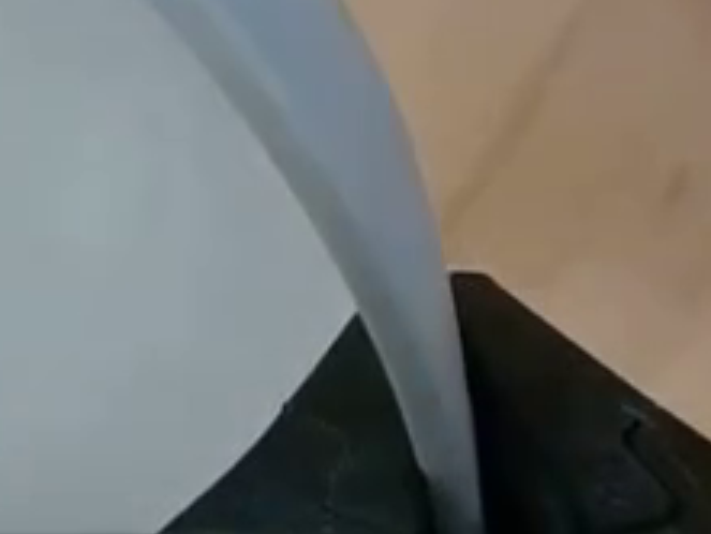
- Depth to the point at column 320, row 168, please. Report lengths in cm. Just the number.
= 7.1
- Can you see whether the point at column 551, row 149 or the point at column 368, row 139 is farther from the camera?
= point at column 551, row 149
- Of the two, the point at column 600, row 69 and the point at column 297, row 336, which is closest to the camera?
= point at column 297, row 336
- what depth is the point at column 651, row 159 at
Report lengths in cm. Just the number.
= 34.3
